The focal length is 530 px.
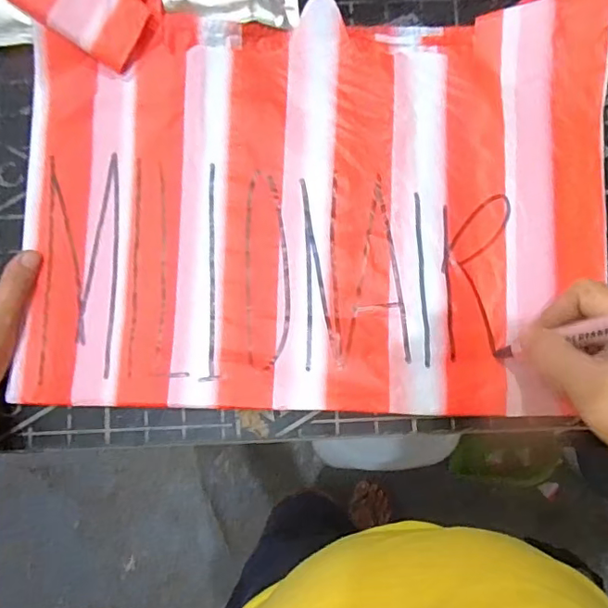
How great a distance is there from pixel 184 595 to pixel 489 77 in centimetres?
116.6

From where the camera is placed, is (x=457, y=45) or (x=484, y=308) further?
(x=457, y=45)

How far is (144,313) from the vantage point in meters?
0.393

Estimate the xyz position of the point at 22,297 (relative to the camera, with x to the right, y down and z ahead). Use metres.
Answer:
(-0.201, -0.002, 0.390)

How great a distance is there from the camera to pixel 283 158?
42.6 cm

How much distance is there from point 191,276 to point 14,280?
0.404ft

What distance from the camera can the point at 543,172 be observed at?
415 millimetres

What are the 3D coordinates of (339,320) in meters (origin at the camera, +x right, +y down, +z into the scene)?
(0.025, 0.014, 0.384)

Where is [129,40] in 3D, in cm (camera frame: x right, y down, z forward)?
(-12.9, -18.9, 43.6)

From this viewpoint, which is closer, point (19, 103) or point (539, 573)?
point (539, 573)

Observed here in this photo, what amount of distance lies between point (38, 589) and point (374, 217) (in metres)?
1.184

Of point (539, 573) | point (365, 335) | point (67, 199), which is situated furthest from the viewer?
point (67, 199)

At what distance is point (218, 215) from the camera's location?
41.3cm

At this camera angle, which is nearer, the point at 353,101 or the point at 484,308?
the point at 484,308

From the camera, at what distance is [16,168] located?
0.432m

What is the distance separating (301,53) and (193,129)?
102 mm

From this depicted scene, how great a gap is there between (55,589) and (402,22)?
1273 mm

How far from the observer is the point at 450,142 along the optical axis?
1.390 ft

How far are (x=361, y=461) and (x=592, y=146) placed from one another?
0.615 m

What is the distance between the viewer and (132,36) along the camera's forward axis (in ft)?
1.432

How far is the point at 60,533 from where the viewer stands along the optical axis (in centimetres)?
117.1

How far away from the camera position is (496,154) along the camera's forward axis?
0.418 m

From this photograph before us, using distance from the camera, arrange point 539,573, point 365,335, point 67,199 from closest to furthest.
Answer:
point 539,573 → point 365,335 → point 67,199
